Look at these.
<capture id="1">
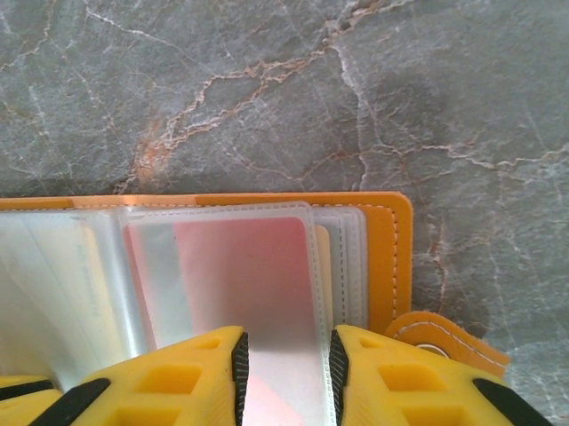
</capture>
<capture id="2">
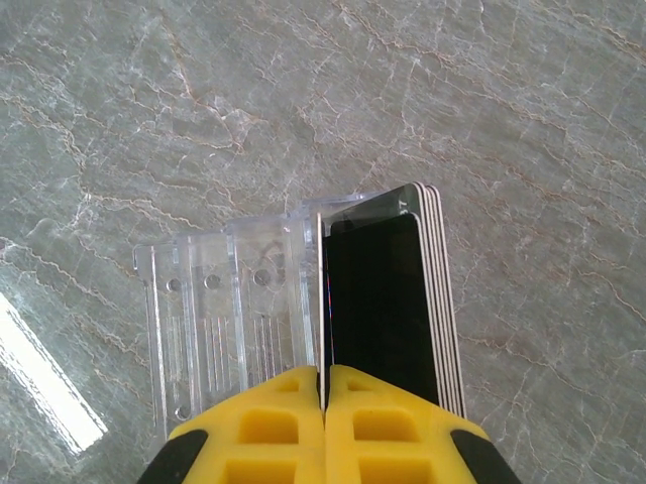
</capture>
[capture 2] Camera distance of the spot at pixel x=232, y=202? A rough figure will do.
199 millimetres
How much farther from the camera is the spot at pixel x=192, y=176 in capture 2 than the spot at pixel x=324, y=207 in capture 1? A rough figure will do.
107 millimetres
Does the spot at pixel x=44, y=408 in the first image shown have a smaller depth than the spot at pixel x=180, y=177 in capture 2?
yep
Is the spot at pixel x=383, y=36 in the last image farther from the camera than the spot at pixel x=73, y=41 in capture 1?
yep
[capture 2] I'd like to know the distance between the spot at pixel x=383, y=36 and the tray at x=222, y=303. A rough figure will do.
162 millimetres
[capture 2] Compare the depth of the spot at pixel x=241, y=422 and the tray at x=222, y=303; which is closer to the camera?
the spot at pixel x=241, y=422
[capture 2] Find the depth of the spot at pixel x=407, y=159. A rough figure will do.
203 millimetres
